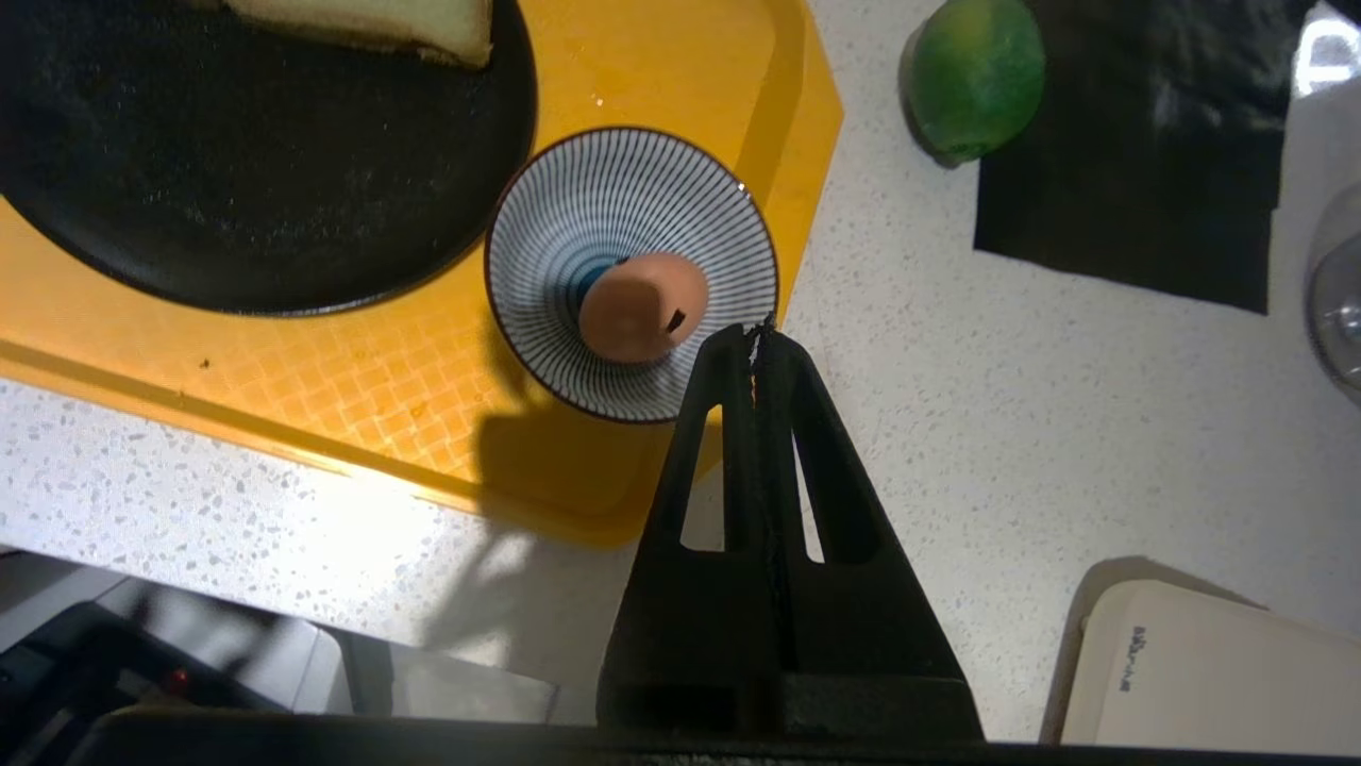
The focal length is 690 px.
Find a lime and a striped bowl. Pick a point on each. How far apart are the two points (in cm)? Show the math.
Lime: pixel (971, 72), depth ≈ 33.9 cm
Striped bowl: pixel (625, 193), depth ≈ 29.3 cm
Offset across the image ≈ 18.3 cm
Depth offset = 33.9 - 29.3 = 4.6 cm
Total distance = sqrt(offset across the image^2 + depth offset^2) = sqrt(18.3^2 + 4.6^2) = 18.9 cm
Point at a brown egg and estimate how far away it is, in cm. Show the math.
Position in the image: (644, 304)
Opposite edges: (583, 339), (705, 278)
Apparent size = sqrt((705 - 583)^2 + (339 - 278)^2) = 136 px
Real size ≈ 5.7 cm
Depth = focal length * real size / apparent size = 690 * 5.7 / 136 = 28.9 cm
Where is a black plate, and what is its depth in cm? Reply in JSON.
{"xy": [267, 171], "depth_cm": 27.3}
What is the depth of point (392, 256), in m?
0.283
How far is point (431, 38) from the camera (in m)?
0.279
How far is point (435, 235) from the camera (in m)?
0.287
